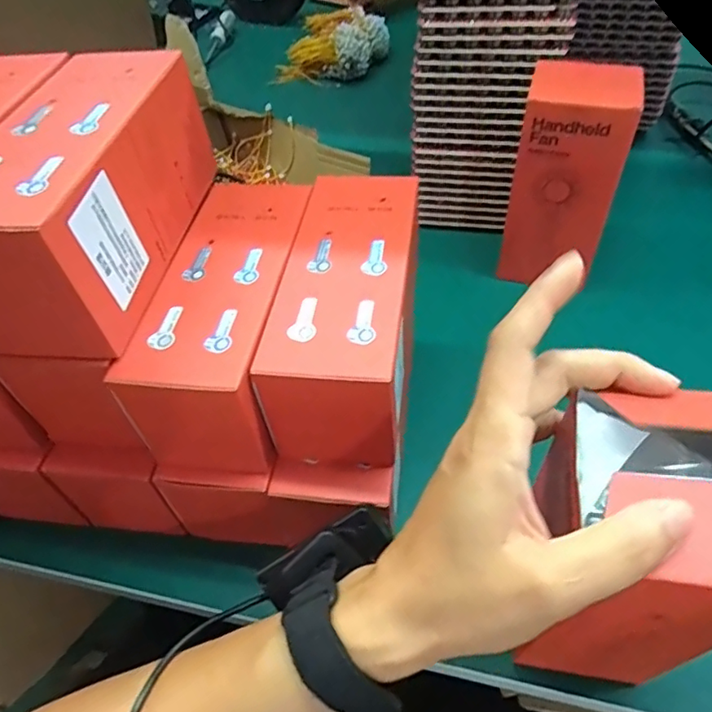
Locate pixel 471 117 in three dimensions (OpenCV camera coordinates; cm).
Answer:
(11.0, -22.7, 52.5)

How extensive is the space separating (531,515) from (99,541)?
1.082ft

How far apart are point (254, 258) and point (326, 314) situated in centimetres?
6.9

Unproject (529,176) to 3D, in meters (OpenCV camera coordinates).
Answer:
(0.145, -0.150, 0.461)

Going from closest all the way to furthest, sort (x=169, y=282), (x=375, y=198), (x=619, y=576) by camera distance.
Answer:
(x=619, y=576), (x=169, y=282), (x=375, y=198)

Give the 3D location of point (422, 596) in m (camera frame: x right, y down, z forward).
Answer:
(0.025, 0.091, 0.208)

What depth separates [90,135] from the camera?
11.14 inches

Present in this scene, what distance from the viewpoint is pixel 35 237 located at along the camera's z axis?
23.8cm

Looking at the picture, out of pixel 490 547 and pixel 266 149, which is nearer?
pixel 490 547

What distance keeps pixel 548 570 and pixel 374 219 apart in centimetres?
24.2

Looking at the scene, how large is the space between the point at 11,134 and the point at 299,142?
1.261 ft

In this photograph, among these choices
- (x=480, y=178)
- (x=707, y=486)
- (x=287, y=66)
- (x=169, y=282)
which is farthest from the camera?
(x=287, y=66)

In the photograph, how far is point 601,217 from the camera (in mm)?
468

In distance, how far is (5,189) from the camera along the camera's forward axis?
0.850 feet

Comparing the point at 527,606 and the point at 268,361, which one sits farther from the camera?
the point at 268,361

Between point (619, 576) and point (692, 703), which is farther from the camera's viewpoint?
point (692, 703)

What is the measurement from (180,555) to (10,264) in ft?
0.775

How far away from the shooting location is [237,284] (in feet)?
1.079

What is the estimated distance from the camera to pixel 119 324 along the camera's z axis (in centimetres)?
29.4

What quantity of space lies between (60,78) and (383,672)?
37.3 cm

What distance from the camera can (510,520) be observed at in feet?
0.663

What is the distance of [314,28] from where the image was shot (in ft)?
3.080

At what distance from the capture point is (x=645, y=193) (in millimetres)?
640
